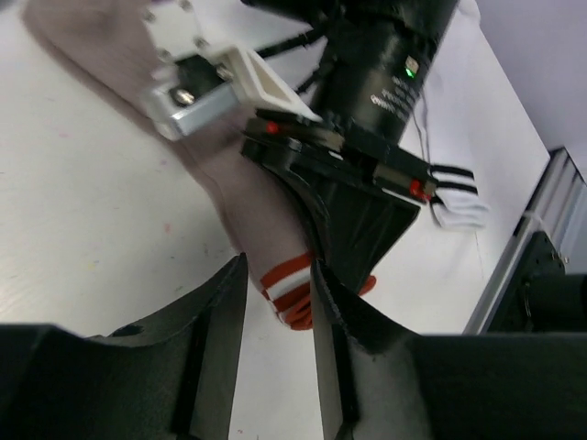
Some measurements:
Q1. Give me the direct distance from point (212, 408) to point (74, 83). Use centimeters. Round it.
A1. 20

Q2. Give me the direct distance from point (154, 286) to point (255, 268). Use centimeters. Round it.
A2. 6

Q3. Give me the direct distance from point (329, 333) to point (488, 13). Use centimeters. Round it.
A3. 59

